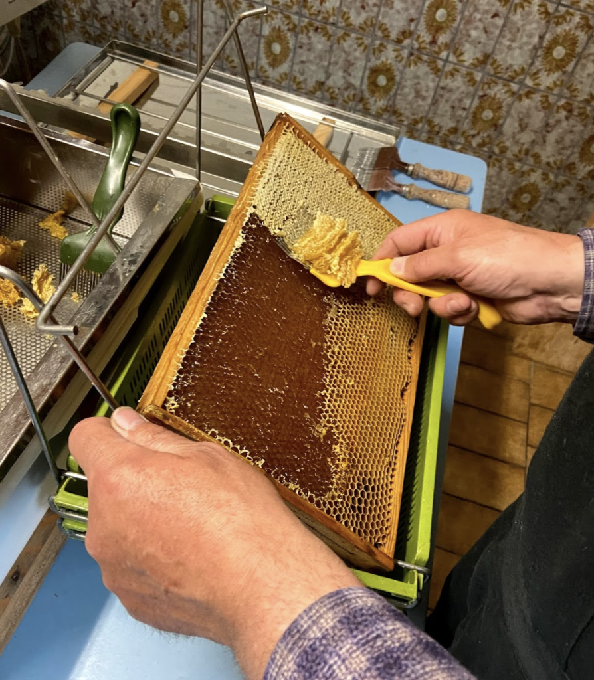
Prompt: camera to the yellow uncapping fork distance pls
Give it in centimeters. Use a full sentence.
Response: In camera coordinates, the yellow uncapping fork has a depth of 60.3 cm.

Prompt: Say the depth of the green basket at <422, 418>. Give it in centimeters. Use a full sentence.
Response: The green basket at <422, 418> has a depth from the camera of 63.0 cm.

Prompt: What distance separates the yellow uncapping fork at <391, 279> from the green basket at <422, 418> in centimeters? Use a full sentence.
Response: The actual distance between the yellow uncapping fork at <391, 279> and the green basket at <422, 418> is close to 12.6 cm.

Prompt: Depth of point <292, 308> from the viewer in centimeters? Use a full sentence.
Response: The camera depth at point <292, 308> is 57.1 cm.

